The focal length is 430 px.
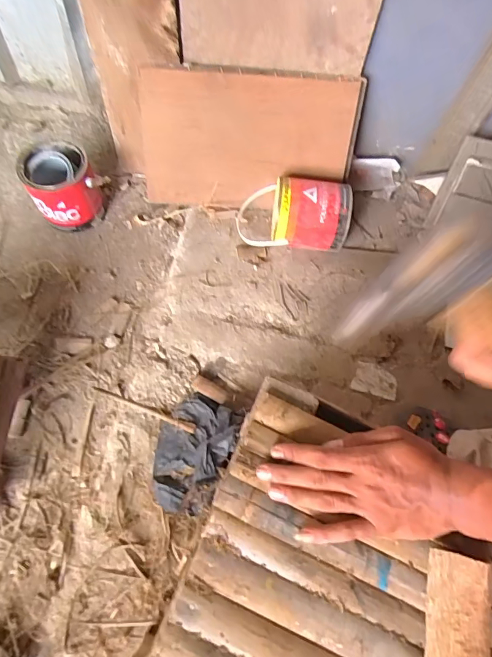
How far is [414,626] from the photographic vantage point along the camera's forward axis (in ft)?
1.166

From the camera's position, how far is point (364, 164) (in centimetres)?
106.2

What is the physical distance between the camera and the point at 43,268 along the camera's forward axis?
992mm

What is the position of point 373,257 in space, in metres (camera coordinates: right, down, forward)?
(0.310, -0.172, 1.037)

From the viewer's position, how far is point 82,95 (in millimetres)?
1186

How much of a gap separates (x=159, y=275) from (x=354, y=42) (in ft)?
2.077

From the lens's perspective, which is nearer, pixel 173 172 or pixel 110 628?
pixel 110 628

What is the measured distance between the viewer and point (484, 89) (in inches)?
34.28

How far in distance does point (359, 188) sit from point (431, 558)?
0.942 meters

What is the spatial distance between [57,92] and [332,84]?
78.6 cm

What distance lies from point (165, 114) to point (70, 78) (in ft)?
1.488

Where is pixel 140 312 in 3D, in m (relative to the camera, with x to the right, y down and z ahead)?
(-0.240, -0.035, 0.970)

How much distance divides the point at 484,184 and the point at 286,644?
39.11 inches

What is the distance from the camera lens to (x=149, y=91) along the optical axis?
0.880 metres

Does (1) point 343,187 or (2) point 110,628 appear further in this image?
(1) point 343,187

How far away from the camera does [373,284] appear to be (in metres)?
1.023

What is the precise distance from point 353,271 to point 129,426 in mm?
613

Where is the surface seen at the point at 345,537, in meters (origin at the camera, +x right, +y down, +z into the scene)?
(0.084, 0.177, 0.362)

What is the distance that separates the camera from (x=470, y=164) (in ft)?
3.109

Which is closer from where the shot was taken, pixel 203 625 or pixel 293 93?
pixel 203 625

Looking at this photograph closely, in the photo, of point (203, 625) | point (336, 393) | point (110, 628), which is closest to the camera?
point (203, 625)

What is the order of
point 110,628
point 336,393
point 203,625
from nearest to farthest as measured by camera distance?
1. point 203,625
2. point 110,628
3. point 336,393

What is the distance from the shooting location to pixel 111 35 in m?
0.828
